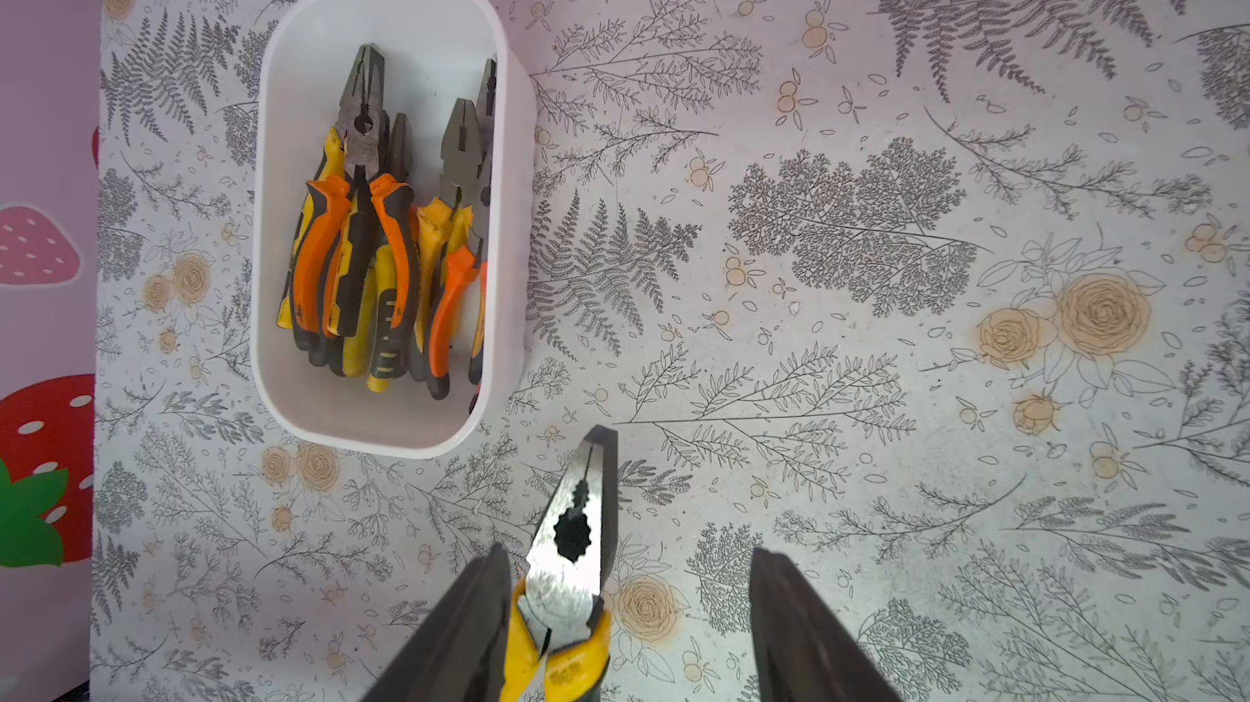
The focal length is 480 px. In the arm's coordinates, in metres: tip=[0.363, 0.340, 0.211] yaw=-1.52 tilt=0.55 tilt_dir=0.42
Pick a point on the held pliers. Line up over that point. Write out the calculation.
Held pliers: pixel (569, 562)
Spot straight below the gripper: (696, 421)
Offset right in the picture ~ -0.026 m
Offset up in the picture ~ -0.014 m
Picture right, in the arm's axes = (cos(yaw), sin(yaw)) = (cos(-1.52), sin(-1.52)) = (0.051, -0.999)
Picture up, in the arm's axes = (-sin(yaw), cos(yaw)) = (0.999, 0.051)
Move = offset right * picture right + offset up * picture up = -0.026 * (0.051, -0.999) + (-0.014) * (0.999, 0.051) = (-0.015, 0.025) m
New position = tip + move = (0.363, 0.340) + (-0.015, 0.025) = (0.348, 0.365) m
Distance to move = sqrt((-0.015)**2 + 0.025**2) = 0.029 m
Already lined up (within 0.02 m)? 0.029 >= 0.02, so no
